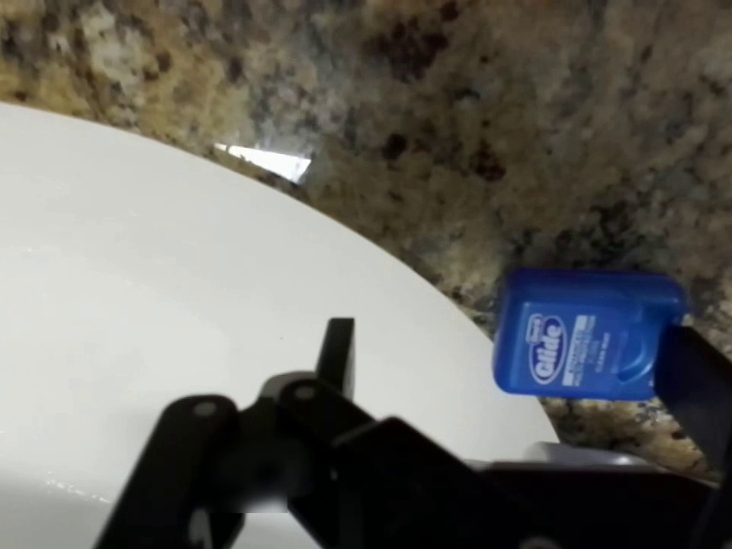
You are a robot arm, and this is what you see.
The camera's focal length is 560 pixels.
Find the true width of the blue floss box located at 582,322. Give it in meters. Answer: 0.046 meters
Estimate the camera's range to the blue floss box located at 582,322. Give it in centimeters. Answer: 15.9 centimeters
